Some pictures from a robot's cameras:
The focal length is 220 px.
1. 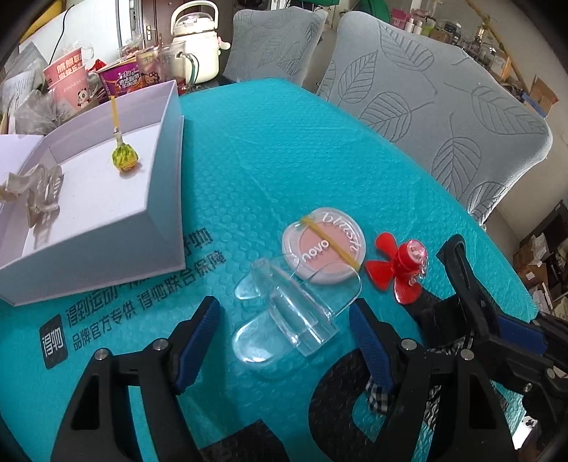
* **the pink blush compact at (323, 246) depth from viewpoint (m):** 0.135
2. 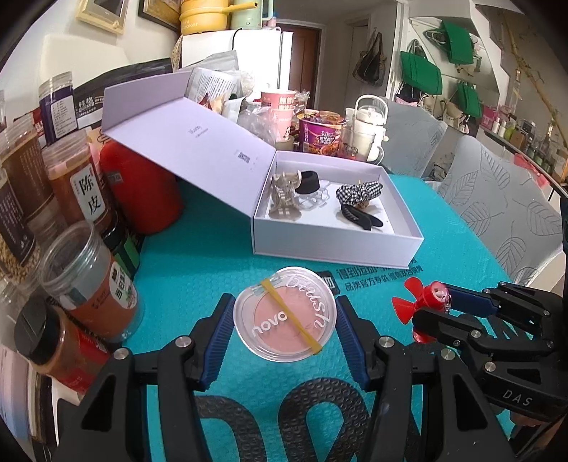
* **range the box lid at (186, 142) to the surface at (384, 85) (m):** 2.095
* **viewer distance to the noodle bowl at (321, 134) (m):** 0.517
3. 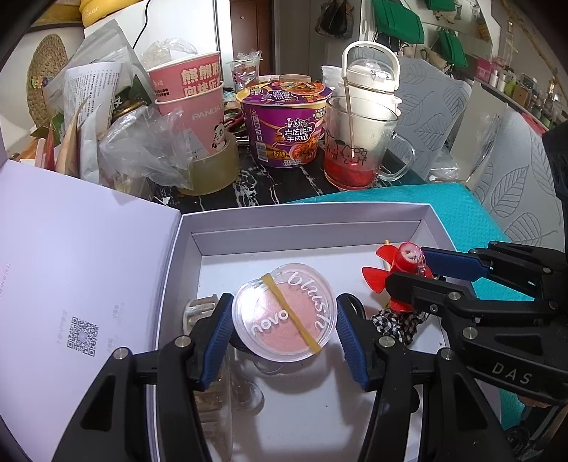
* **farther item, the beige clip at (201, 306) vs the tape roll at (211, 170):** tape roll
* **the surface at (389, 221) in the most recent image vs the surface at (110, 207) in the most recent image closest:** surface at (110, 207) in the most recent image
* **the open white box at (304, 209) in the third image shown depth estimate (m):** 0.169
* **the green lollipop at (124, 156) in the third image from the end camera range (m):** 0.158
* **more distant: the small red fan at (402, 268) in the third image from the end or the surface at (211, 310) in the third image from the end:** small red fan at (402, 268) in the third image from the end
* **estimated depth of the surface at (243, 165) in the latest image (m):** 0.323
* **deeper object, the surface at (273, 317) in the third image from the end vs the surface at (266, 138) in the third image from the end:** surface at (266, 138) in the third image from the end
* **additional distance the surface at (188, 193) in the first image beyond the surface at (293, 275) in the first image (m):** 0.034
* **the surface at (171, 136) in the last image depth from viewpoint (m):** 0.180
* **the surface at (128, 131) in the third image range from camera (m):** 0.121
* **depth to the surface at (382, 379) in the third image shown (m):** 0.059
